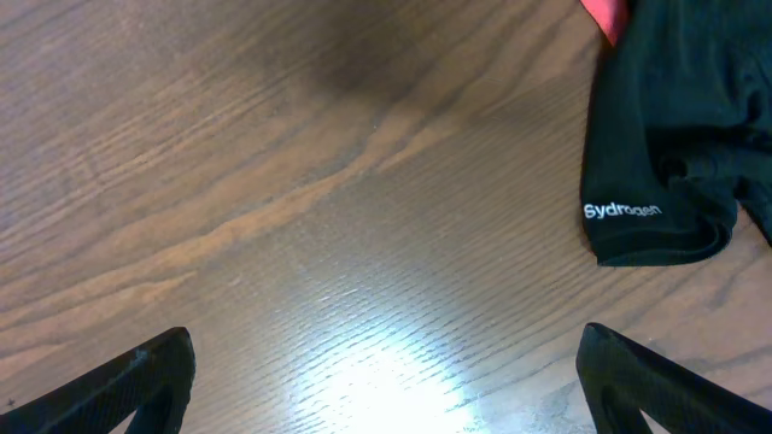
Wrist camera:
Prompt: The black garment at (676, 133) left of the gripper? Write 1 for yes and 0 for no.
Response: 0

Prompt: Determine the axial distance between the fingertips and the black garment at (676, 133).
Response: Approximately 16.8 cm

